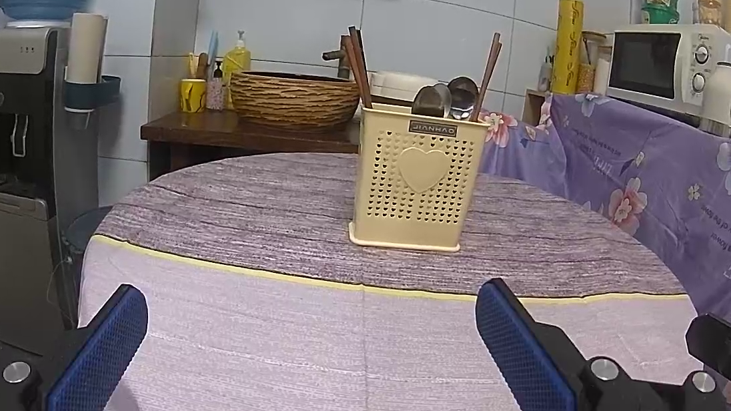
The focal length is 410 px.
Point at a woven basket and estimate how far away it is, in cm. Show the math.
Pixel: (271, 98)
Edges: (291, 125), (295, 75)
Size in the image = sqrt((295 - 291)^2 + (125 - 75)^2) = 50 px
Physical size: about 13.2 cm
Distance from the camera = focal length * physical size / size in the image = 410 * 13.2 / 50 = 108.2 cm
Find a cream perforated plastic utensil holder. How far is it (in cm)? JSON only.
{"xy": [419, 164], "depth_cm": 43.0}
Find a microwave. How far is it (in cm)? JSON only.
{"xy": [653, 71], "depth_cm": 83.8}
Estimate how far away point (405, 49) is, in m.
1.419
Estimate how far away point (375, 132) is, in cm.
42.5
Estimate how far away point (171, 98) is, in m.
1.238
